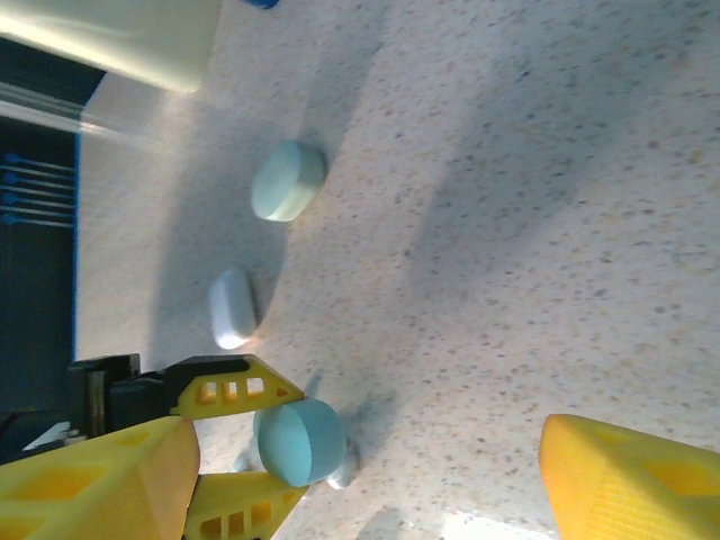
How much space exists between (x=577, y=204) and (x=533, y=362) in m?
0.069

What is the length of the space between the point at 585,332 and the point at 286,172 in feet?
0.637

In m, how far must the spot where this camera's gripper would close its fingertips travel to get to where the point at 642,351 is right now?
0.121

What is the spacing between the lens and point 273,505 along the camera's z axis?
21.0 cm

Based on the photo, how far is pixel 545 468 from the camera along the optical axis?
9.2 cm

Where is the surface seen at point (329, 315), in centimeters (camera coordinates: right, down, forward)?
(-2.1, 2.6, 28.2)

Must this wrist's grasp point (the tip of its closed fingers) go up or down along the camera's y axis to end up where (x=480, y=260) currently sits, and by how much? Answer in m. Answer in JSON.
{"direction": "up", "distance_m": 0.041}

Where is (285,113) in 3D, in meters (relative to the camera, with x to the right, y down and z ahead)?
(-0.057, -0.121, 0.330)

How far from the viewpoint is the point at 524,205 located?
0.194 meters

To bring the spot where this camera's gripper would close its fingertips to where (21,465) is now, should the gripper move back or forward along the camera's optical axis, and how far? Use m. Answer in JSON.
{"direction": "back", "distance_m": 0.023}

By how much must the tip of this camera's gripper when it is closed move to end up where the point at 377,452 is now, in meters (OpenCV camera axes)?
(0.007, 0.066, 0.154)

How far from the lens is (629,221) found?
16.5 cm

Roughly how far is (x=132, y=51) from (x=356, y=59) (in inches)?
9.24

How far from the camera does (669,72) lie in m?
0.158

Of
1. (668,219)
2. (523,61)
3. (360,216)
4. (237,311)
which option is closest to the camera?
(668,219)

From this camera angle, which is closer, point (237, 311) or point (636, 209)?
point (636, 209)

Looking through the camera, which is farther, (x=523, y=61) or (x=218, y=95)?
(x=218, y=95)

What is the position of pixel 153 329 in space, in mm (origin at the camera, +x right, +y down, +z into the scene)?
(-233, 61, 491)

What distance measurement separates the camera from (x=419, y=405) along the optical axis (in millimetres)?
228

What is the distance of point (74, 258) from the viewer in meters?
0.801

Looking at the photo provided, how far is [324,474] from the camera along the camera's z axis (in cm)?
21.3

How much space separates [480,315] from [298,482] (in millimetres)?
118

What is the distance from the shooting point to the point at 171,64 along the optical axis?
1.352 feet

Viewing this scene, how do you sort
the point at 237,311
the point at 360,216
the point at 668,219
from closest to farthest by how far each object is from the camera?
the point at 668,219 < the point at 360,216 < the point at 237,311

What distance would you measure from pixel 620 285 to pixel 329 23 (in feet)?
0.828

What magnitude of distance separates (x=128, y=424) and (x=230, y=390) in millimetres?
46

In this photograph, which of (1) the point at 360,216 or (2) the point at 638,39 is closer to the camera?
(2) the point at 638,39
